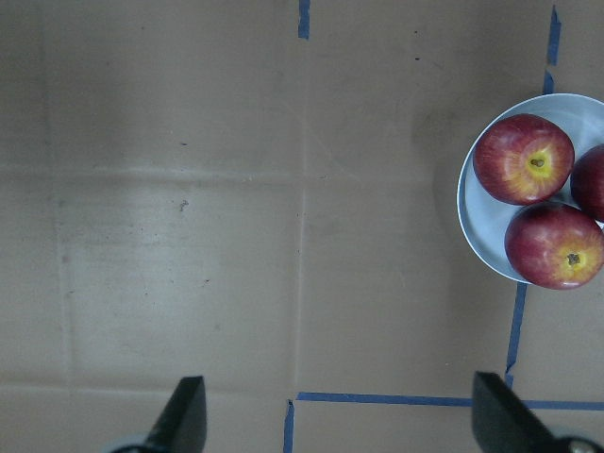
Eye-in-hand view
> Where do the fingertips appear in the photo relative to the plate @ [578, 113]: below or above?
below
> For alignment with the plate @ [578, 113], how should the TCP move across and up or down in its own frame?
24.8 cm to the right, 14.2 cm up
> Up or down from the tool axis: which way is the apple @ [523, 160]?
up
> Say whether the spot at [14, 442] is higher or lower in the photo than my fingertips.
lower
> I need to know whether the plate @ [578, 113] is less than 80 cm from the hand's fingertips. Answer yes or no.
yes
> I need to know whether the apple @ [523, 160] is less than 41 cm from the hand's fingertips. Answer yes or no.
yes
